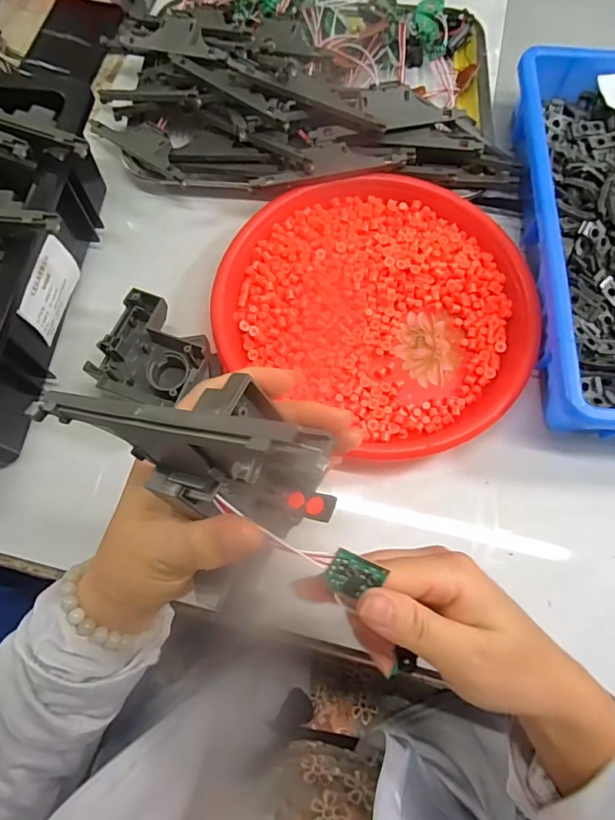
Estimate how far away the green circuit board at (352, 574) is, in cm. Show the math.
Edge pixels: (331, 559), (383, 585)
True size ≈ 2.6 cm
Size in pixels = sqrt((383 - 331)^2 + (585 - 559)^2) = 58 px
Focal length ≈ 460 px
Depth = focal length * true size / size in pixels = 460 * 2.6 / 58 = 20.6 cm
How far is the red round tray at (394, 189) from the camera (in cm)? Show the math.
Edge pixels: (209, 319), (541, 319)
True size ≈ 27.7 cm
Size in pixels = 541 - 209 = 332 px
Depth = focal length * true size / size in pixels = 460 * 27.7 / 332 = 38.4 cm
